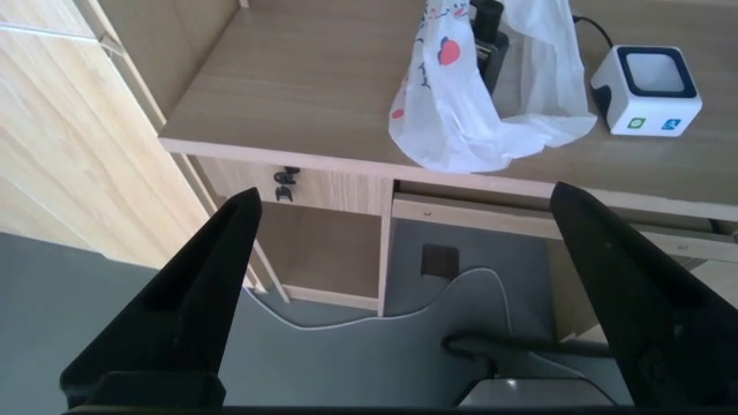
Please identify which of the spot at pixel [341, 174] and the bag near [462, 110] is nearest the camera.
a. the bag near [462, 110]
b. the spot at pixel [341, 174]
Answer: a.
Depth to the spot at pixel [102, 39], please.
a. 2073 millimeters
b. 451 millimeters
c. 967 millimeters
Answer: b.
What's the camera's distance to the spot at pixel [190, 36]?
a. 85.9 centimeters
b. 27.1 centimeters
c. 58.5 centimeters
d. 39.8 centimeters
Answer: c.
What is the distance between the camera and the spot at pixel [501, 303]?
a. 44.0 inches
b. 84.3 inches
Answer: a.
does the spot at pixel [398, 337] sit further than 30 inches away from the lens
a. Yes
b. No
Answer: a.
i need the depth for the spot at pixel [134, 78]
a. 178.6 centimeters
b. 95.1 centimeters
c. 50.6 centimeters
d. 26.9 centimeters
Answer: c.
